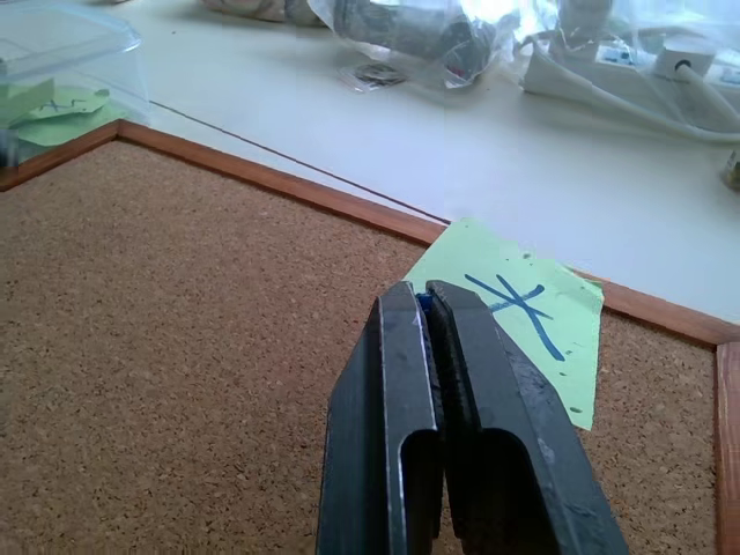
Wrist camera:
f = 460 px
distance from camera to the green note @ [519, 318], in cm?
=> roughly 18.3 centimeters
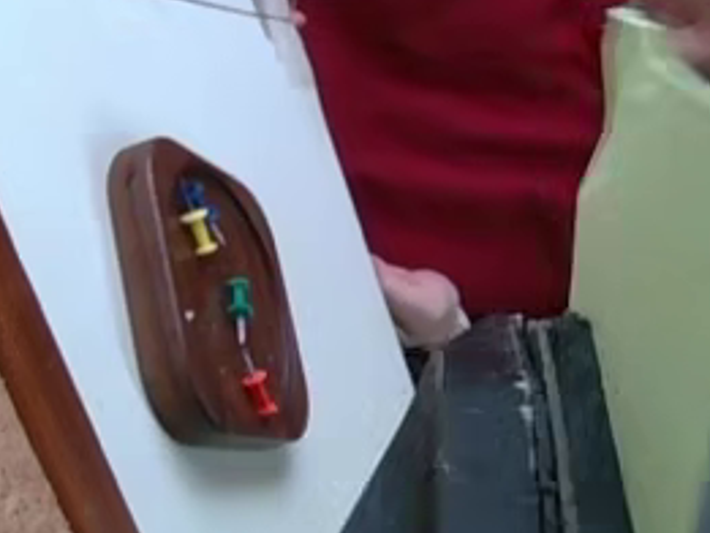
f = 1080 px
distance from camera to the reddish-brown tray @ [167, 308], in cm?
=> roughly 27.9 centimeters
